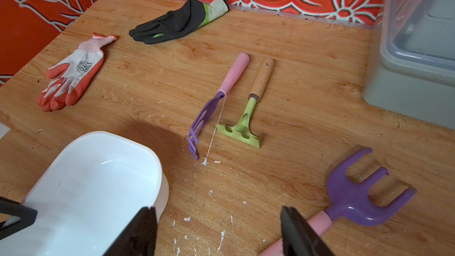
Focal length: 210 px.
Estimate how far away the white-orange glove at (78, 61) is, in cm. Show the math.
Physical span ≈ 21.2 cm
Edges: (45, 111), (97, 33)
Span in the image = √((97 − 45)² + (111 − 33)²) = 94 px
Distance = focal length × physical span ÷ span in the image = 210 × 21.2 ÷ 94 = 47.4 cm
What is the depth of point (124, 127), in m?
0.389
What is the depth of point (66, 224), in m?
0.301
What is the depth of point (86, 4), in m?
0.669
